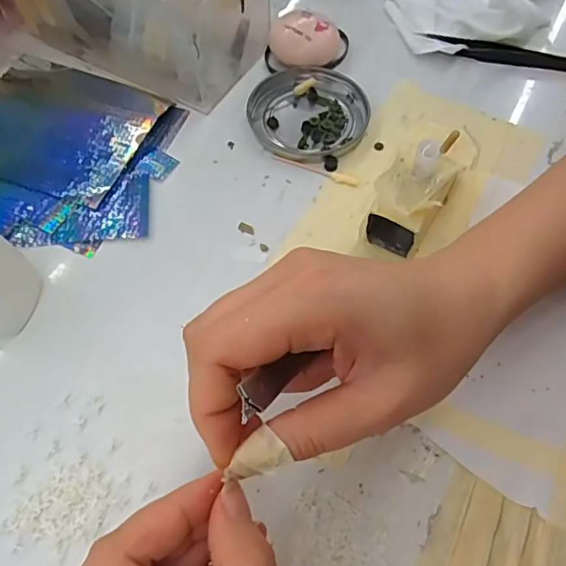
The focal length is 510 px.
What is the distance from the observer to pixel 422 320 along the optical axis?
17.2cm

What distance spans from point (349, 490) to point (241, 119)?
0.808 ft

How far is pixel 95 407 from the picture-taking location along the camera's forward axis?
255 millimetres

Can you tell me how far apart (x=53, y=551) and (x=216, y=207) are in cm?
20.0

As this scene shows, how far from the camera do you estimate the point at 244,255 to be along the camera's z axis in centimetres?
29.9

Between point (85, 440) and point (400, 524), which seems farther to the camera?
point (85, 440)

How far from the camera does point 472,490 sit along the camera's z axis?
0.226 metres

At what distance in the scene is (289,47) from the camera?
1.203 feet

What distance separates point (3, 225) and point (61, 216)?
3.2 cm

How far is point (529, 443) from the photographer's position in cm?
23.7

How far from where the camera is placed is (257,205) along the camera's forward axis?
0.317 metres

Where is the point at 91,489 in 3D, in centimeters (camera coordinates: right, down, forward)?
(-8.8, 9.6, 23.3)

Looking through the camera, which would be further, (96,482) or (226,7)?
(226,7)

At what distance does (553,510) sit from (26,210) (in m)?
0.327

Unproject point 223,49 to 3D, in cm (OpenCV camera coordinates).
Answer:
(-3.7, -15.4, 35.5)

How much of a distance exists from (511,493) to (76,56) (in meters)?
0.395

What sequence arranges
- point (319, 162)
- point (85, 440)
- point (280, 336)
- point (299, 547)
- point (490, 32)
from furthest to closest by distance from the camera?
point (490, 32)
point (319, 162)
point (85, 440)
point (299, 547)
point (280, 336)

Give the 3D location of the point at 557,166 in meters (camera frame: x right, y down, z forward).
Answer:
(0.140, -0.058, 0.252)

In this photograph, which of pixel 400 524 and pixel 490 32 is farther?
pixel 490 32

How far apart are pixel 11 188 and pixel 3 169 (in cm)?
1.8

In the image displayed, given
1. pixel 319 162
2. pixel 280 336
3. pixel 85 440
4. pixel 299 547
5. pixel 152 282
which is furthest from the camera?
pixel 319 162

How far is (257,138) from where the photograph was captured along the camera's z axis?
34.5cm

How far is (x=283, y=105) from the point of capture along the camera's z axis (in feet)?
1.177
